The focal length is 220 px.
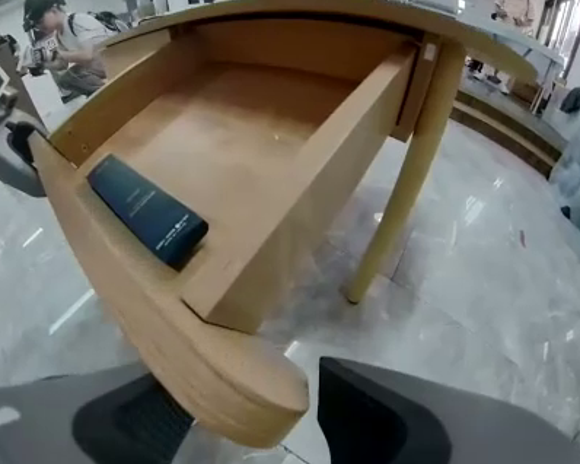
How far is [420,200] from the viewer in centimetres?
68.6

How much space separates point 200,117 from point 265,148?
0.356 ft

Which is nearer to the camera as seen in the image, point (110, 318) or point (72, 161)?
point (72, 161)

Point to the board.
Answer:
(241, 399)

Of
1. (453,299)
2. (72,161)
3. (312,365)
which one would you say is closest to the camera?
(72,161)

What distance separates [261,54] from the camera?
268 mm

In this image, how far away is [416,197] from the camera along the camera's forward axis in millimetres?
286

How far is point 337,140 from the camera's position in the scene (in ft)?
0.345

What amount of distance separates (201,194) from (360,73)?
0.735 feet

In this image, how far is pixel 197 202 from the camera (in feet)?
0.537

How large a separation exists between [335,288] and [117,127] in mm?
467

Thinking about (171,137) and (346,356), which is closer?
(171,137)

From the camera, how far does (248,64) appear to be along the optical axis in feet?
0.944

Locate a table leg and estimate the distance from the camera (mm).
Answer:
[408, 196], 282 mm

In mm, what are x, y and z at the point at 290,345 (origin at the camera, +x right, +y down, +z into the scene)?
(5, 205, 371)

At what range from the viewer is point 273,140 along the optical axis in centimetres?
20.5

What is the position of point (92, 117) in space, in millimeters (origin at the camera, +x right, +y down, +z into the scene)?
(-229, -144, 185)

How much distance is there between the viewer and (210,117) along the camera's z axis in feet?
0.768

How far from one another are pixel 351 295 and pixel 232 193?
0.341 metres
